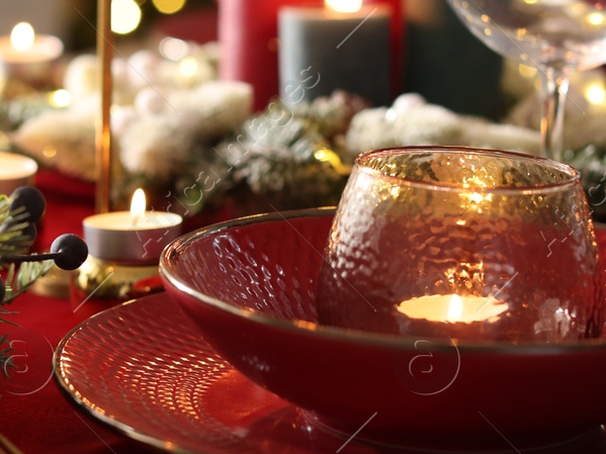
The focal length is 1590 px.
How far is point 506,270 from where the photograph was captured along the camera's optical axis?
565 millimetres

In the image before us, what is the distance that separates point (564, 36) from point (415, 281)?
279 mm

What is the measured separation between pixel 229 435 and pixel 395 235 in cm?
9

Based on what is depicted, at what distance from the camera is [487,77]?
110cm

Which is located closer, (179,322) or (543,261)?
(543,261)

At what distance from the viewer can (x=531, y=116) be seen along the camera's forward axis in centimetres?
106

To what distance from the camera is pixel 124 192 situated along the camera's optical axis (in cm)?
93

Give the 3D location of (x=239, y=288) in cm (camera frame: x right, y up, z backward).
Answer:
(-3, -2, -63)

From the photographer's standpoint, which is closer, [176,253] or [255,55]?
[176,253]

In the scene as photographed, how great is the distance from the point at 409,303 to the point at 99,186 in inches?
12.3

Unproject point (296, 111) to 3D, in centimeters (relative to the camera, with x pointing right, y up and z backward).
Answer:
(0, 7, -93)

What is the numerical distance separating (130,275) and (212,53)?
1.64 feet

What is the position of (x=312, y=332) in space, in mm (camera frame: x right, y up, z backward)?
(3, -34, -517)

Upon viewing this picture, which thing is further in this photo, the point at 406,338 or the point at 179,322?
the point at 179,322

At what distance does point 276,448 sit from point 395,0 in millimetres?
648

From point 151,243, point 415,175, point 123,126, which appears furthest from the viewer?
point 123,126

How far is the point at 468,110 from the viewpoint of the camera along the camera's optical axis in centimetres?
110

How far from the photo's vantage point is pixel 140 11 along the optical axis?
124 inches

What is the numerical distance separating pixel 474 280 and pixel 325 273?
2.5 inches

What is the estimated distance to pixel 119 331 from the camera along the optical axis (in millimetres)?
650

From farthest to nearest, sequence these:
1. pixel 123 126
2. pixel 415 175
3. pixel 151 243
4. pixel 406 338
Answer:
pixel 123 126 → pixel 151 243 → pixel 415 175 → pixel 406 338

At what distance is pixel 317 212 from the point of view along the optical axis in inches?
26.5

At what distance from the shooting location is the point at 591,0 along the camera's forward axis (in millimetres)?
793
